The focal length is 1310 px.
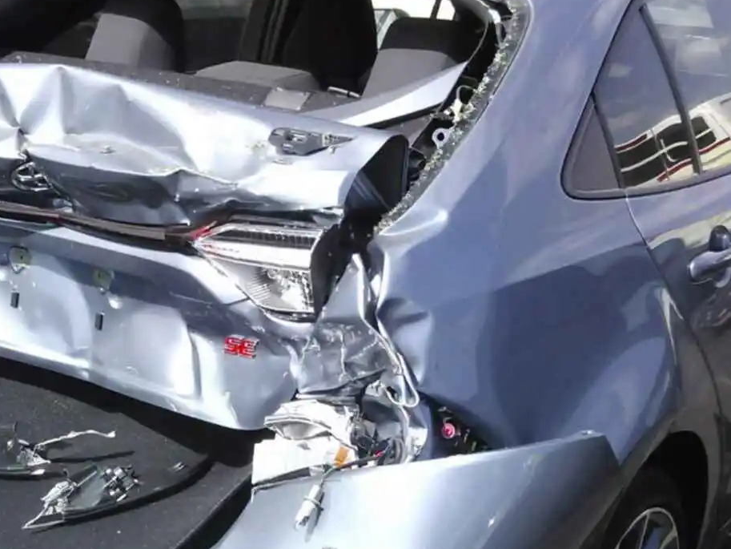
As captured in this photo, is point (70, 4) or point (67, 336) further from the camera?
point (70, 4)

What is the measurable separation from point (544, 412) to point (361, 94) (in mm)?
1196

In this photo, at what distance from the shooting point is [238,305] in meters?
2.32

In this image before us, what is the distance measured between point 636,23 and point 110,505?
4.90ft

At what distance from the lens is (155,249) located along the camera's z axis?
241cm

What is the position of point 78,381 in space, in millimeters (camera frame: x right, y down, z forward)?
(-644, 240, 2897)

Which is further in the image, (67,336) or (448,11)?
(448,11)

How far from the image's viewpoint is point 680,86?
9.81 ft

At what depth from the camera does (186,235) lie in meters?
2.35

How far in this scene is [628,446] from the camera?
2389mm

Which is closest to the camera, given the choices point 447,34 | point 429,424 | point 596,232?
point 429,424

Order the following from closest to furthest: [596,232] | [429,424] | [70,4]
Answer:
[429,424] < [596,232] < [70,4]

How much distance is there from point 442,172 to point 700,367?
75cm

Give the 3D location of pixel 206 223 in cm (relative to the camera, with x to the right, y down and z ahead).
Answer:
(-28, -9, 233)

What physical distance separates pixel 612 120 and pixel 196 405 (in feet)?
3.36

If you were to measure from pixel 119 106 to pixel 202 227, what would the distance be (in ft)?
1.03

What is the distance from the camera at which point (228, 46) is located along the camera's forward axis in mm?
3919

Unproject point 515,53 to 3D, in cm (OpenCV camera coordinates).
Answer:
(29, -42, 260)

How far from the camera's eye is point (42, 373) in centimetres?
291

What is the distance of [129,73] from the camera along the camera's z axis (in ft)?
10.1

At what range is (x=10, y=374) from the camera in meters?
2.93

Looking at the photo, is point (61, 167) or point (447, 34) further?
point (447, 34)

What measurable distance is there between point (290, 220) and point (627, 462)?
75 centimetres
